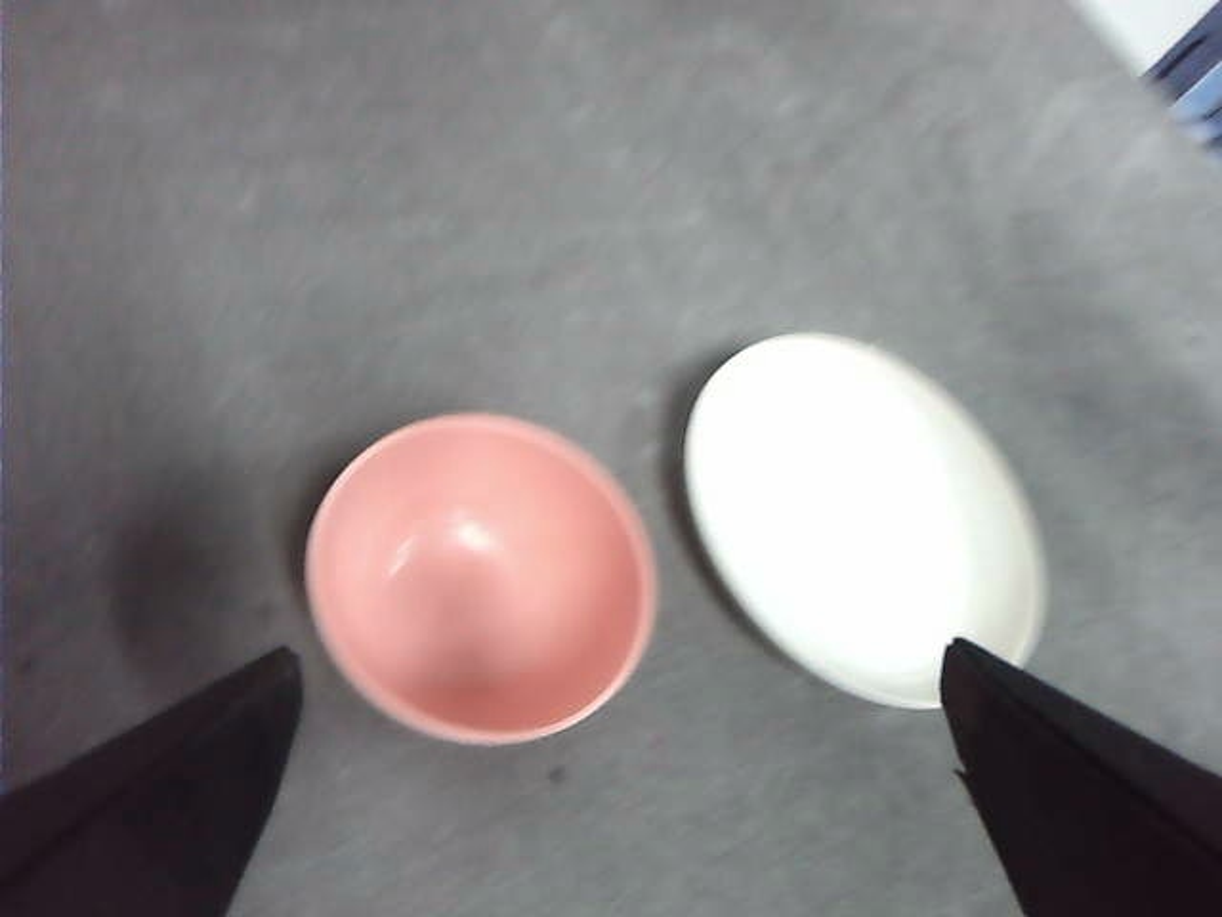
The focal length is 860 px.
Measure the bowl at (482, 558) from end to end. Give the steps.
Real size ≈ 12.3 cm
Edges: (306, 579), (653, 579)
Size in pixels = 653 − 306 = 347 px
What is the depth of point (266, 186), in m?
0.41
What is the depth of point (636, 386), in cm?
43.9
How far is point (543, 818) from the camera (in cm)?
32.2
